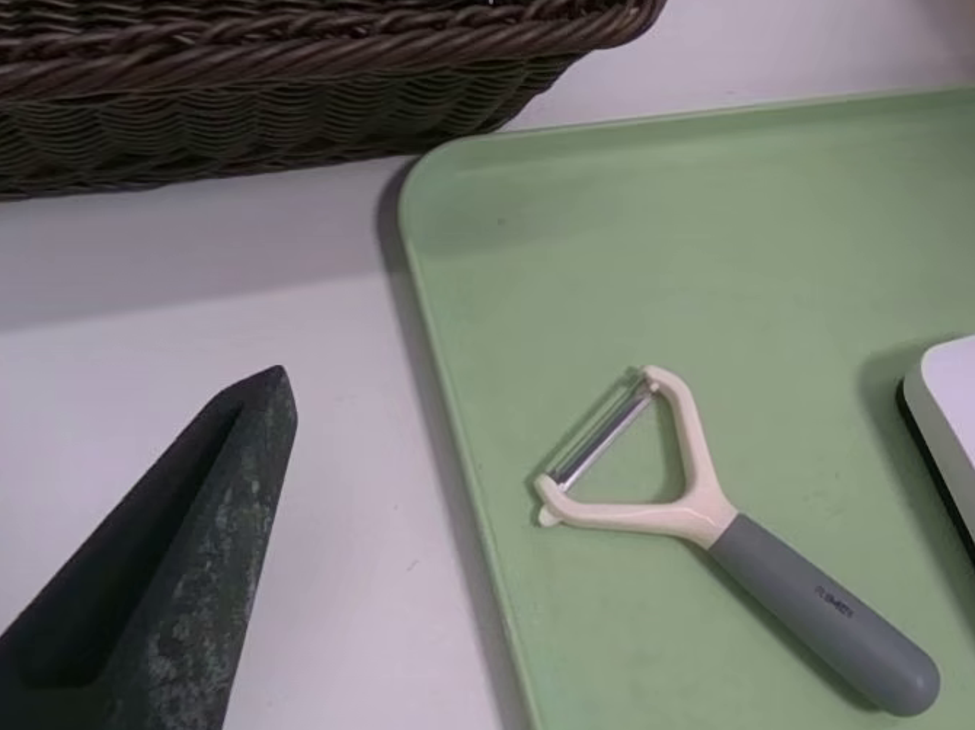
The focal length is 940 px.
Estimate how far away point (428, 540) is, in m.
0.30
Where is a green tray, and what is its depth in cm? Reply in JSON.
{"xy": [758, 246], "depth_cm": 36.9}
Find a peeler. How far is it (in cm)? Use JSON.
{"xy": [888, 668], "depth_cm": 29.4}
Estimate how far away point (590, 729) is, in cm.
28.9
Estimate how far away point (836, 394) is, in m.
0.35
